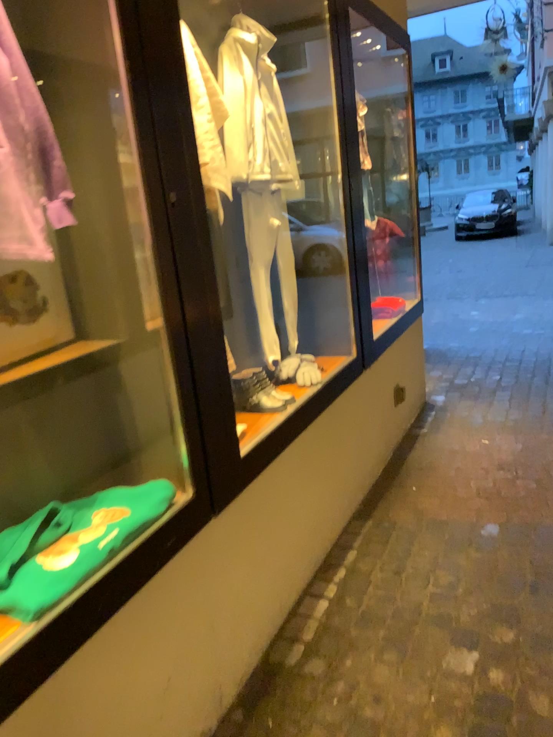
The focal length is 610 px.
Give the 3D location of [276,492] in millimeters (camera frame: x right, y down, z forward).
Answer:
(4, 429, 2000)

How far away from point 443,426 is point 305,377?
1.59 m

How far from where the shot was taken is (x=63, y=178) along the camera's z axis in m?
1.36

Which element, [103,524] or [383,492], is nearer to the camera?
[103,524]

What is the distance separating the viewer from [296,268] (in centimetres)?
263

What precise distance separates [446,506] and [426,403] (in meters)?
1.43

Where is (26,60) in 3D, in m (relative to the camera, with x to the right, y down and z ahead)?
(-0.55, -0.66, 1.36)

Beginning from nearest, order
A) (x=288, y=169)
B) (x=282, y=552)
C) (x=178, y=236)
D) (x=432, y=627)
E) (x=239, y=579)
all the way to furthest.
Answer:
(x=178, y=236)
(x=239, y=579)
(x=432, y=627)
(x=282, y=552)
(x=288, y=169)

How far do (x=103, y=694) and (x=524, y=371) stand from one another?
383 centimetres

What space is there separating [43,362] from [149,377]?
0.85 feet

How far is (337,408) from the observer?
8.03 ft

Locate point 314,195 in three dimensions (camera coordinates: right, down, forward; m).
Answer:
(0.16, -0.70, 2.60)

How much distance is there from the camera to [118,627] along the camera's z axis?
50.0 inches

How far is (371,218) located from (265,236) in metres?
1.56

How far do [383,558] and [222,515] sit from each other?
0.89 m

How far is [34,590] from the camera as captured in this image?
45.6 inches

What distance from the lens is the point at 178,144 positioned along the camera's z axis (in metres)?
1.43

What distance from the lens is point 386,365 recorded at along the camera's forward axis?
3152 mm

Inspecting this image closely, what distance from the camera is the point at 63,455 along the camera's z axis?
1.49 meters

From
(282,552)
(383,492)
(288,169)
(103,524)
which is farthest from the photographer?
(383,492)

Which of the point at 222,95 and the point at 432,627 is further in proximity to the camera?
the point at 222,95

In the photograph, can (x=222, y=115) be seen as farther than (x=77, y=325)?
Yes

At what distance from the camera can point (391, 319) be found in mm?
3170
